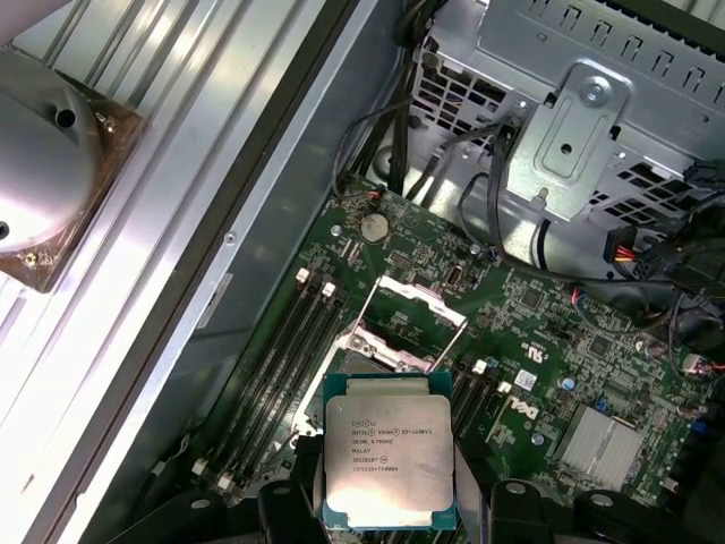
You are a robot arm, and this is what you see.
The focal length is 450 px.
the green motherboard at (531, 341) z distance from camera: 318 mm.
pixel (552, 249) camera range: 333 mm.
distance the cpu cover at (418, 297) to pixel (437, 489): 186 mm.
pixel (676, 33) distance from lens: 245 mm.
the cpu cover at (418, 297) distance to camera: 321 mm.
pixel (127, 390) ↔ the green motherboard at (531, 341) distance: 255 mm.
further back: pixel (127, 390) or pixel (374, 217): Pixel (374, 217).
